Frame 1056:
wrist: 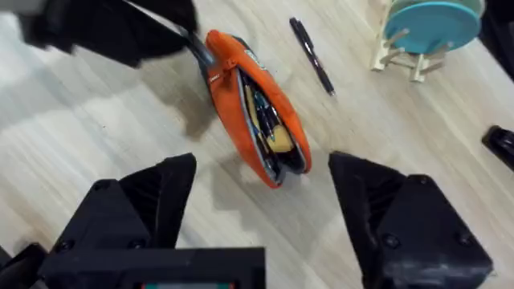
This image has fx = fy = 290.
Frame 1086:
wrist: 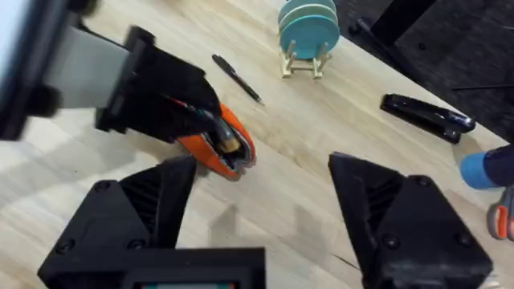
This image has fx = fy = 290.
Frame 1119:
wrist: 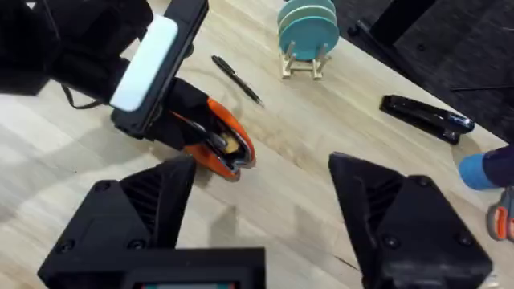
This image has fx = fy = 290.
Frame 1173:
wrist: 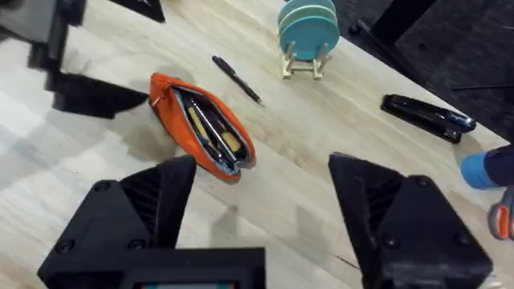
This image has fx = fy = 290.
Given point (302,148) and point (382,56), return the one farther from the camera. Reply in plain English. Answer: Between point (302,148) and point (382,56), the more distant from the lens is point (382,56).
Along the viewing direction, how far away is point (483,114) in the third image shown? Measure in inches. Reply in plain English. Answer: In camera coordinates, point (483,114) in the third image shown has a depth of 68.2 inches.
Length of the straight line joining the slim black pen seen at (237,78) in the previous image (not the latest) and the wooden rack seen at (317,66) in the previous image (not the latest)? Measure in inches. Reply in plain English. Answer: The estimated distance from the wooden rack seen at (317,66) in the previous image (not the latest) to the slim black pen seen at (237,78) in the previous image (not the latest) is 6.6 inches.
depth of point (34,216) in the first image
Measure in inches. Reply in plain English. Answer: Point (34,216) in the first image is at a depth of 17.0 inches.
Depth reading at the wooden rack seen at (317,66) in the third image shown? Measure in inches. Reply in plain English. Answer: The wooden rack seen at (317,66) in the third image shown is at a depth of 24.0 inches.
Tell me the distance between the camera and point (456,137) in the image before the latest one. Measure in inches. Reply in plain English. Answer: As far as I can tell, point (456,137) in the image before the latest one is 24.4 inches from the camera.
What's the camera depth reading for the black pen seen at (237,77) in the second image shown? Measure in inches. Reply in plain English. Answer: From the lens, the black pen seen at (237,77) in the second image shown is about 23.1 inches away.
